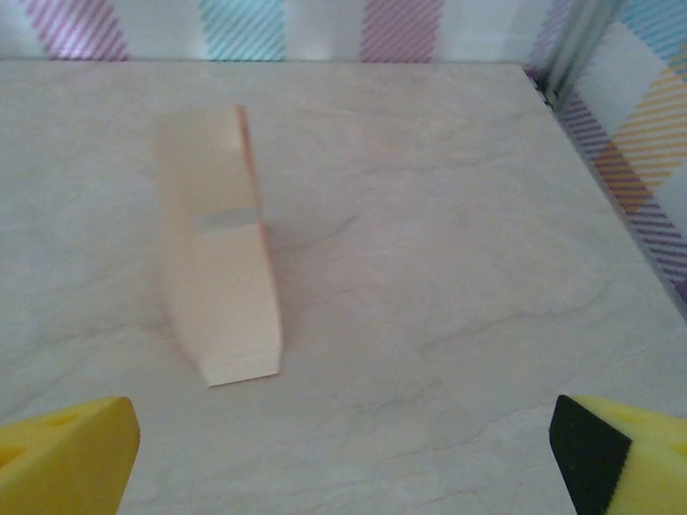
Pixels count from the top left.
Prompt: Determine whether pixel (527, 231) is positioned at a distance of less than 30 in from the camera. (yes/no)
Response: Yes.

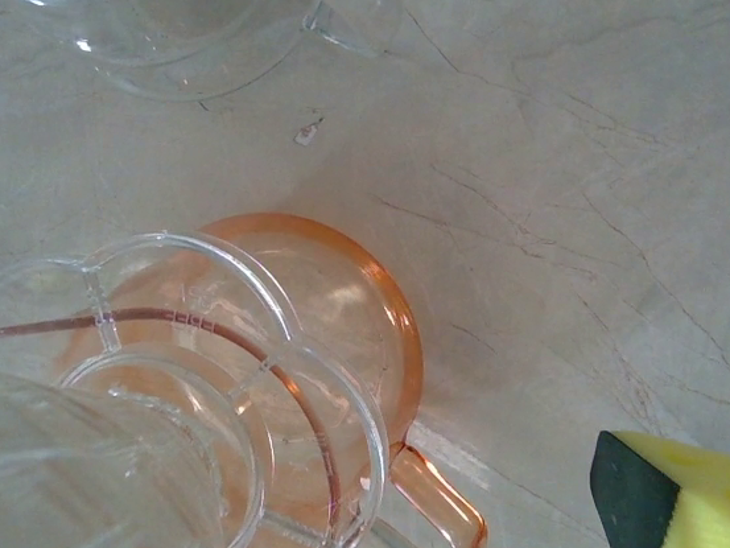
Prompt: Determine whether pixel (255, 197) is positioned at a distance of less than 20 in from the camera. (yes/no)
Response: Yes.

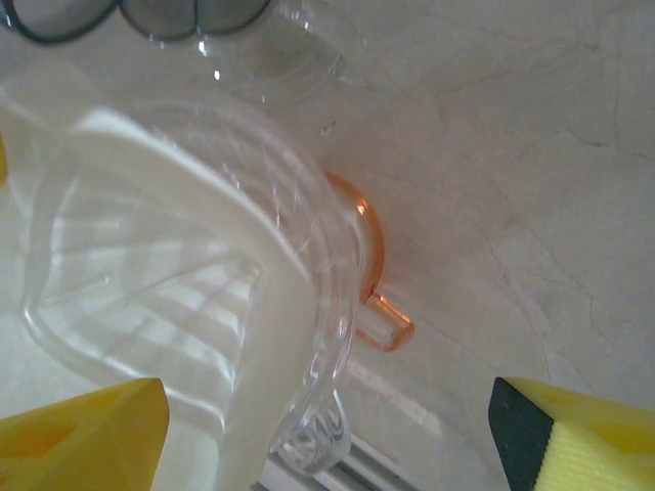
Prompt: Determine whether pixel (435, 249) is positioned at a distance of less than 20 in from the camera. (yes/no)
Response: Yes.

